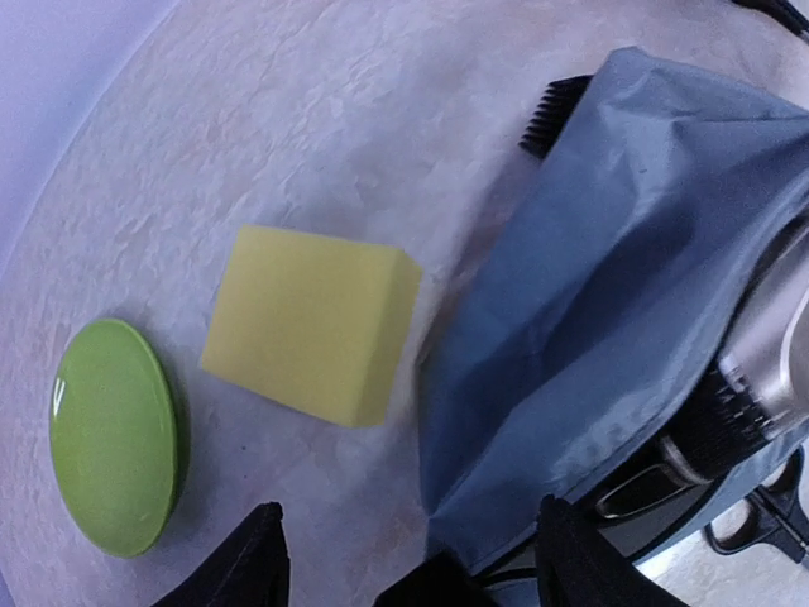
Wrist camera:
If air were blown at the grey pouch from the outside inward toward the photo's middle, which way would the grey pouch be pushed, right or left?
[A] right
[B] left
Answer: B
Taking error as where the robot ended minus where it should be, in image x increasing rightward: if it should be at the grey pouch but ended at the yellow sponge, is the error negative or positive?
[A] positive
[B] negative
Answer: B
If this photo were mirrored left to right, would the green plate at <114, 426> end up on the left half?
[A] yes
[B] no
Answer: B
